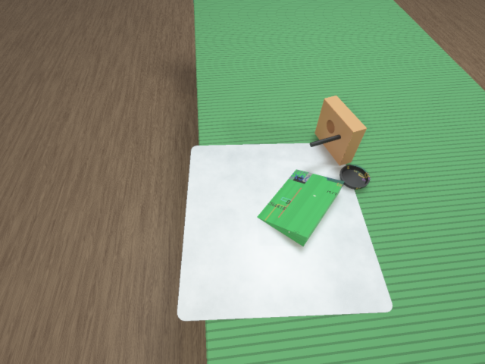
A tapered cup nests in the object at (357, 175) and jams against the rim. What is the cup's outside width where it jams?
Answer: 0.049 m
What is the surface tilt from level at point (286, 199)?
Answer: 20 degrees
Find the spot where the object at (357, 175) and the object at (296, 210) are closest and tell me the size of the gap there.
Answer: 0.016 m
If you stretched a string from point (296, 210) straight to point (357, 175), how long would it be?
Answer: 0.156 m
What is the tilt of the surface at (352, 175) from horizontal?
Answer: 0 degrees
